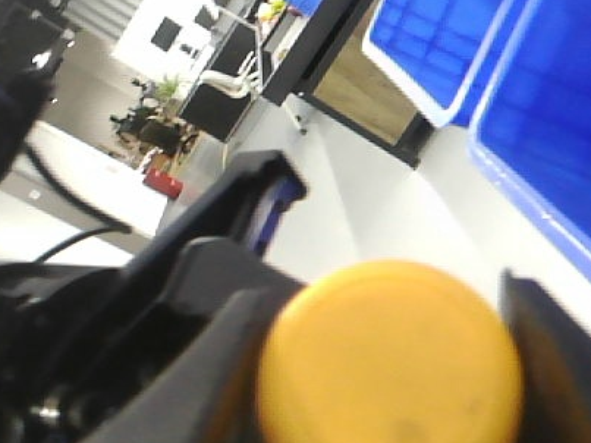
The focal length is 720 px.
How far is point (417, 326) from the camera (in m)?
0.10
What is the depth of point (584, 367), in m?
0.09
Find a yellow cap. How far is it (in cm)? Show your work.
Position in the image: (390, 380)
Edge pixels: (257, 384), (522, 384)
Apparent size = 522 - 257 = 265 px
Physical size ≈ 3.7 cm
Distance = focal length * physical size / apparent size = 720 * 3.7 / 265 = 10.1 cm
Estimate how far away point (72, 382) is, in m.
0.16
